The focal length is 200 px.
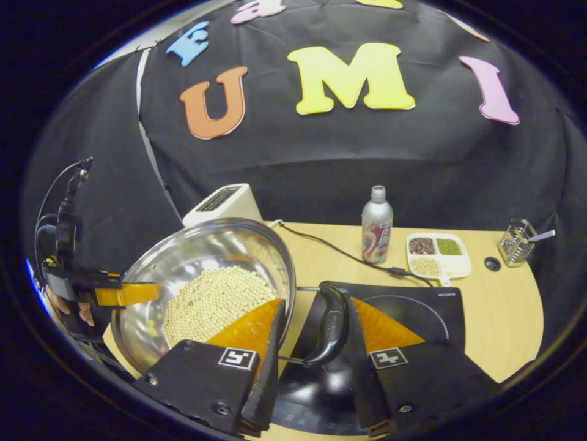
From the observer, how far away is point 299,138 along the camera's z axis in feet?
1.914

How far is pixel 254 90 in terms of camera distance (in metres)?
0.523

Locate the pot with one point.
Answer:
(194,251)

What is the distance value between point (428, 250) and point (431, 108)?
0.469 m

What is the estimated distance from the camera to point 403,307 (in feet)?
0.844

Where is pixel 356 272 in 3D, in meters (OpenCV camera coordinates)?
(0.141, 0.133, 0.413)

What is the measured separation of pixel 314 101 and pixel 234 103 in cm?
29.1

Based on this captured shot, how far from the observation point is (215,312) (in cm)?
21.6

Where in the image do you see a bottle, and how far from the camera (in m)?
(376, 226), 0.360 m

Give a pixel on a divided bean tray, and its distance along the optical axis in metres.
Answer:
[437,252], 0.374 metres

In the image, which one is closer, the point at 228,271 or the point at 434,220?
the point at 228,271

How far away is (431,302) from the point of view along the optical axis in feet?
0.798

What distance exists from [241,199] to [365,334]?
51.9cm

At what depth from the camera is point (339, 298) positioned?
0.131m

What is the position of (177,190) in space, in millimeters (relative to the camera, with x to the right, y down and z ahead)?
(-585, -172, 846)

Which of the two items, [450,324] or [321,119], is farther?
[321,119]

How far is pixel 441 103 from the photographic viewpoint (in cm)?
34.7

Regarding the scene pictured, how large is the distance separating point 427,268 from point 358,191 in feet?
1.200

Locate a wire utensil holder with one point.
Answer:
(518, 242)

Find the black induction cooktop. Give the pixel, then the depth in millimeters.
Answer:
(408, 312), 246 millimeters

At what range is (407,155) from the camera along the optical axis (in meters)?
0.493

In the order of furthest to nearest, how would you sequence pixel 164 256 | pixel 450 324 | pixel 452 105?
pixel 452 105, pixel 164 256, pixel 450 324
